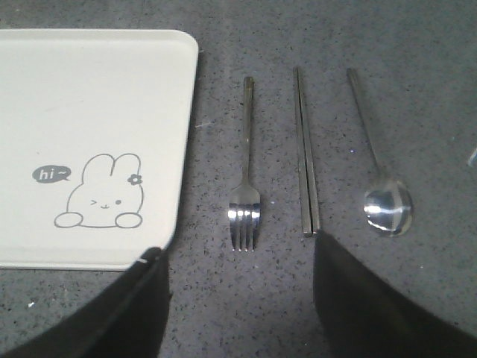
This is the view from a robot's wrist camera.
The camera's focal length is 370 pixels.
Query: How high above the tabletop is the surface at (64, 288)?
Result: 0.000 metres
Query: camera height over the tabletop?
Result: 0.257 metres
